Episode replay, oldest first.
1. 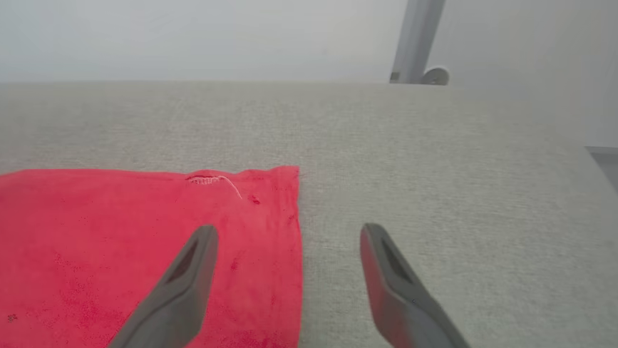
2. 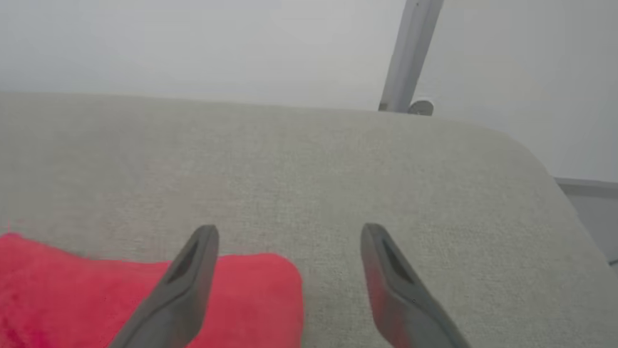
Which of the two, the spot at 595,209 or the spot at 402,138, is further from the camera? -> spot at 595,209
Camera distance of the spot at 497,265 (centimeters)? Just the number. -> 26.6
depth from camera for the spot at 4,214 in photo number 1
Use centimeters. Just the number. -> 22.1
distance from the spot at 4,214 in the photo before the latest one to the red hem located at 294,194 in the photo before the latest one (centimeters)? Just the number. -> 20.1
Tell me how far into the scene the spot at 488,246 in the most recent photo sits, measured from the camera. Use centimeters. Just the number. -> 27.9
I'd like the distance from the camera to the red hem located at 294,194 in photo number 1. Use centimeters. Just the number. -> 24.9
